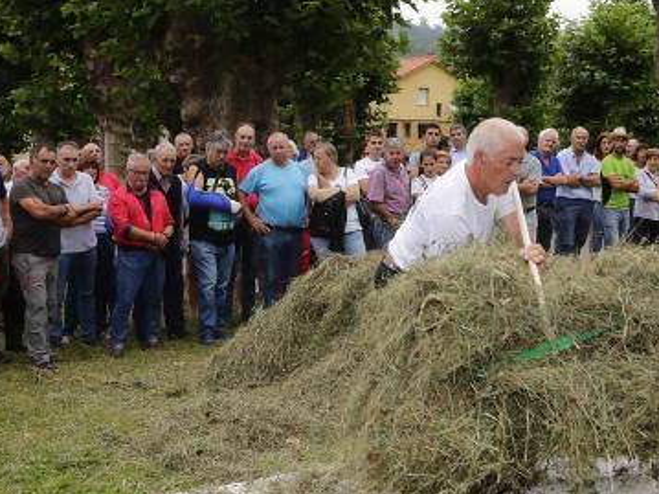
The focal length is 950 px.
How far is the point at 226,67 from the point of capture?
13.6 metres

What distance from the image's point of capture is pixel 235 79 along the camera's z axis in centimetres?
1376

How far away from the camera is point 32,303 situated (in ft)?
30.3

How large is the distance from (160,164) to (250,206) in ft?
3.37

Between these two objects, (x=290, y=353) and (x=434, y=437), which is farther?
(x=290, y=353)

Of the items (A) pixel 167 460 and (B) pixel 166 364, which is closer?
(A) pixel 167 460

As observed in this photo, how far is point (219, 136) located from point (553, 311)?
7.50 meters

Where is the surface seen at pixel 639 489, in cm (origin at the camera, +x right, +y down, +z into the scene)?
(160, 125, 469)

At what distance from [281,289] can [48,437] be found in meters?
4.10

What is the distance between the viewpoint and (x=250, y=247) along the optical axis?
11.0 meters

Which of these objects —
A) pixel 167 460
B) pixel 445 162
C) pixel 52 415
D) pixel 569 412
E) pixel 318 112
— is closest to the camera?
pixel 569 412

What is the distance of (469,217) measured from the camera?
15.9ft

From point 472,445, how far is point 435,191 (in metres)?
1.69

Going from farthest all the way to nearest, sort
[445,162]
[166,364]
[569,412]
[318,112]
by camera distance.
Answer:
[318,112]
[445,162]
[166,364]
[569,412]

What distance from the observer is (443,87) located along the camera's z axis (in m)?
78.7

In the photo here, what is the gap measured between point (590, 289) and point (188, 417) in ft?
12.7

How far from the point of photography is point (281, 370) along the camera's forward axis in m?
8.23

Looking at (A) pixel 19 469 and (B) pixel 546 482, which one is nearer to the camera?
(B) pixel 546 482

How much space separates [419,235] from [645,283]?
1253mm

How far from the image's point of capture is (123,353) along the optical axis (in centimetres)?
997

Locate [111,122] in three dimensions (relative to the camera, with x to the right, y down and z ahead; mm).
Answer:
(-4658, -2681, 21594)

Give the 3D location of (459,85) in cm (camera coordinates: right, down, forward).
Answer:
(521, -642, 3776)

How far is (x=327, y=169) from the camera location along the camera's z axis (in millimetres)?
10598
